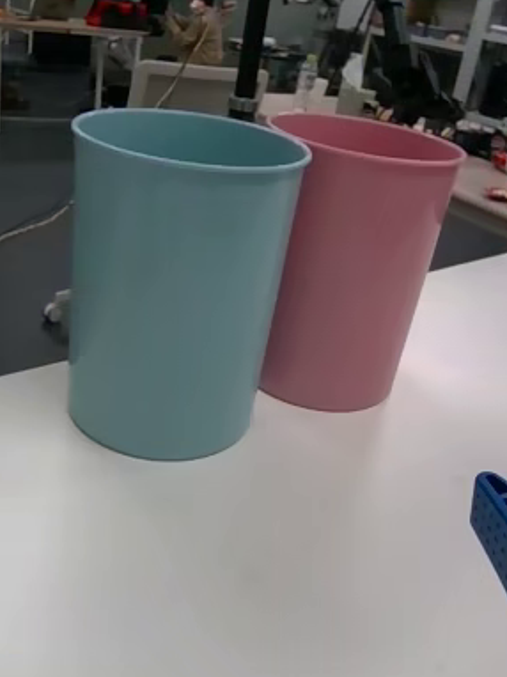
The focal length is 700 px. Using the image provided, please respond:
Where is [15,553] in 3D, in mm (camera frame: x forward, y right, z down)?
(409, -141, 127)

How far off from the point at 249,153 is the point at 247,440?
0.225 m

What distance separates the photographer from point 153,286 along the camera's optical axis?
0.440 m

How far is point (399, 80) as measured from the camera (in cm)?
96.9

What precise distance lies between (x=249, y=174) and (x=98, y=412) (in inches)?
8.15

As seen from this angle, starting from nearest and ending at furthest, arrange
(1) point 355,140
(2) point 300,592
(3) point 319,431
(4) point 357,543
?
1. (2) point 300,592
2. (4) point 357,543
3. (3) point 319,431
4. (1) point 355,140

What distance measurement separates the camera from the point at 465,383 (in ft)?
2.256

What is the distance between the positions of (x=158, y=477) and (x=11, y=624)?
0.492 ft

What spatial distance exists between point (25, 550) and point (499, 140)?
224.5cm

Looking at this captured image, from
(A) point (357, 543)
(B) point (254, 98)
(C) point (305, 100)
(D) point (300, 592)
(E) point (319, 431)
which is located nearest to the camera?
(D) point (300, 592)

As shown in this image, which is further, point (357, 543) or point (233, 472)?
point (233, 472)

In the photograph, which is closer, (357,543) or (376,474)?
(357,543)

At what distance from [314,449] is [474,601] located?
0.547 ft

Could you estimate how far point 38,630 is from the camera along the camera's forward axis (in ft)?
1.194

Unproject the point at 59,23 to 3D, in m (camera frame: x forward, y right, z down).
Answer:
(4.506, -1.308, -2.124)

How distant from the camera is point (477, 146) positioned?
7.498 ft

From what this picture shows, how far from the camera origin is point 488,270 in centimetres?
99.1

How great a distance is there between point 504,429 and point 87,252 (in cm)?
38.8

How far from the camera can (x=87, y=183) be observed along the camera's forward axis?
0.437 meters

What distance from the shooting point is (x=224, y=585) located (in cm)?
41.0

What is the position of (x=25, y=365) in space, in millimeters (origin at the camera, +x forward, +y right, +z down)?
(2126, -707, 84)

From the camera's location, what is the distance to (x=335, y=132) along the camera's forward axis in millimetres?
636

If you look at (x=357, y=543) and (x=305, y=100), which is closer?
(x=357, y=543)
